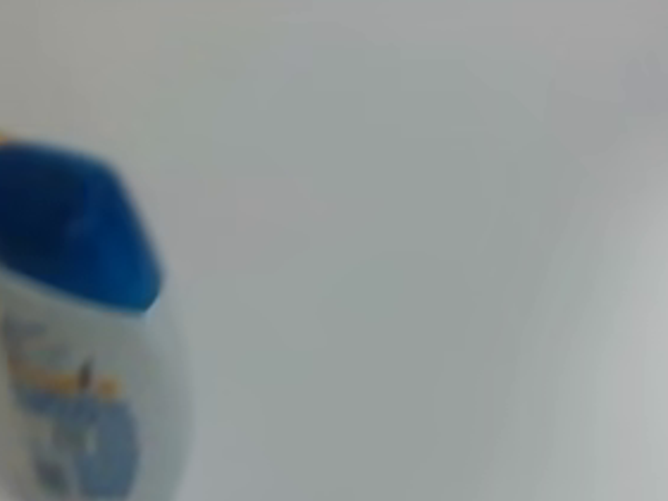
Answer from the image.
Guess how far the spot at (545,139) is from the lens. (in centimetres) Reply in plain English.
64.0 centimeters, roughly.
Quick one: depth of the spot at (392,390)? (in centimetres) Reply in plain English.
54.4 centimeters, roughly.
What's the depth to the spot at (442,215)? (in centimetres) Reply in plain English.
Close to 60.5 centimeters.
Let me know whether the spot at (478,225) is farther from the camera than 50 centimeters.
yes
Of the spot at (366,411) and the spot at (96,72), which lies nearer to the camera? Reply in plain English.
The closer one is the spot at (366,411).
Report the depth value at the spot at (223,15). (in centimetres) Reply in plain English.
I'd estimate 68.3 centimeters.
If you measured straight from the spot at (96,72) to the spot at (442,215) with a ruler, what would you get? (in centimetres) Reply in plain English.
It's about 17.2 centimeters.
